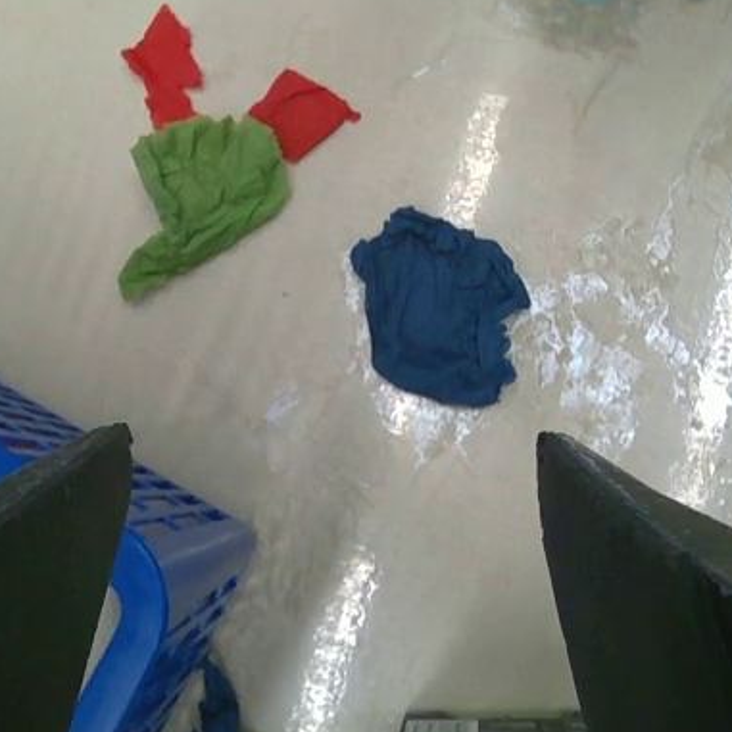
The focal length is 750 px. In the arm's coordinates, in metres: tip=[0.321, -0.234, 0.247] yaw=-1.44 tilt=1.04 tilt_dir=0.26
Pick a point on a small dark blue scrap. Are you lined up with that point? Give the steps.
Small dark blue scrap: at (442, 287)
Spot straight below the gripper: (440, 460)
Error right in the picture ≈ 0.003 m
Error up in the picture ≈ 0.085 m
Picture right, in the arm's axes = (cos(yaw), sin(yaw)) = (cos(-1.44), sin(-1.44)) = (0.130, -0.991)
Picture up, in the arm's axes = (-sin(yaw), cos(yaw)) = (0.991, 0.130)
Move = error right × picture right + error up × picture up = 0.003 × (0.130, -0.991) + 0.085 × (0.991, 0.130) = (0.085, 0.008) m
Target = tip + move = (0.321, -0.234) + (0.085, 0.008) = (0.406, -0.226) m
Length of the move = √(0.085² + 0.008²) = 0.085 m
Lined up (within 0.02 m)? 0.085 ≥ 0.02, so no
